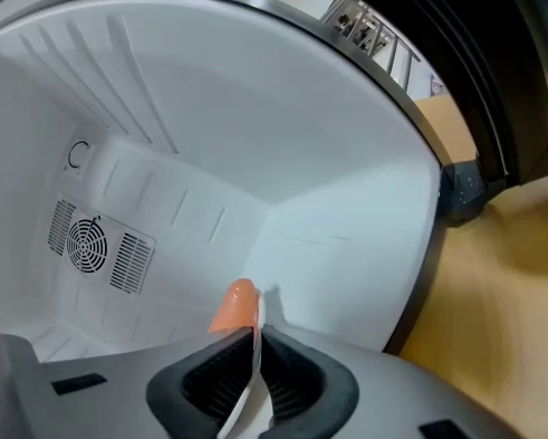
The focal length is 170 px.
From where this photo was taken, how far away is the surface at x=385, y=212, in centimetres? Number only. 6.8
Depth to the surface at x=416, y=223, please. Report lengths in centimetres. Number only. 5.3
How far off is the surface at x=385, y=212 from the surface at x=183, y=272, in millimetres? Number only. 216
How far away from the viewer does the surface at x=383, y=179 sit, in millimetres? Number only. 76
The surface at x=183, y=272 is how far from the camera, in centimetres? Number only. 18.9
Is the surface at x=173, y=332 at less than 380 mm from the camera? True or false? True.
